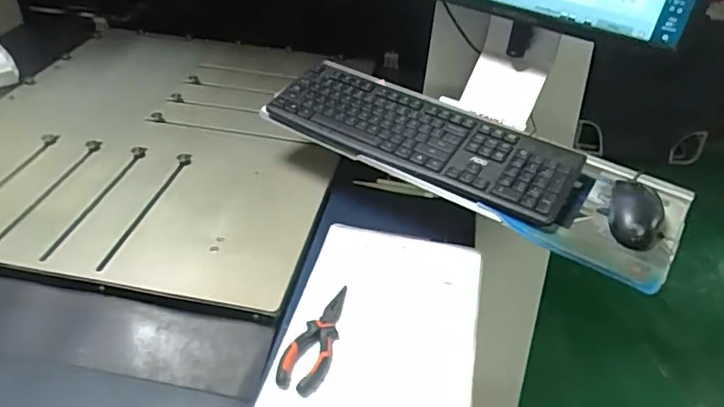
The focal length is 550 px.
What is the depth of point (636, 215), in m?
0.67
